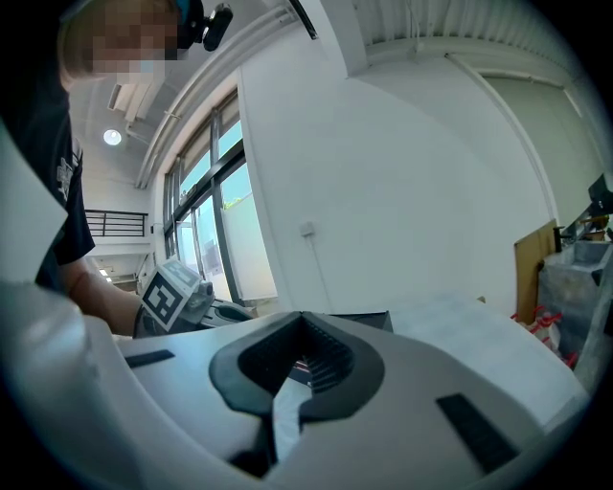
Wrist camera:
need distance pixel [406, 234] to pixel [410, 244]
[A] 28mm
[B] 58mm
B

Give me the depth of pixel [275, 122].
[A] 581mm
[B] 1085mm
B

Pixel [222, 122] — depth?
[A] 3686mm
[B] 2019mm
B

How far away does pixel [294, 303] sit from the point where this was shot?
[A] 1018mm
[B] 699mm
A

